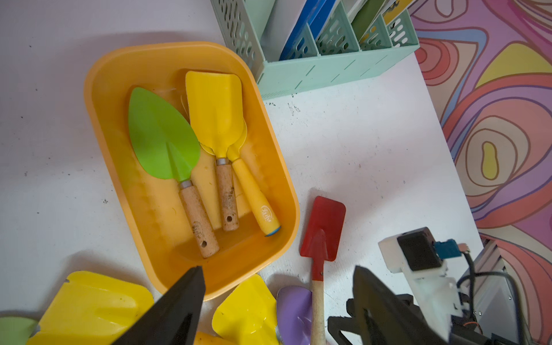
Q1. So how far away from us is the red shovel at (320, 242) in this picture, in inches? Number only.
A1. 12

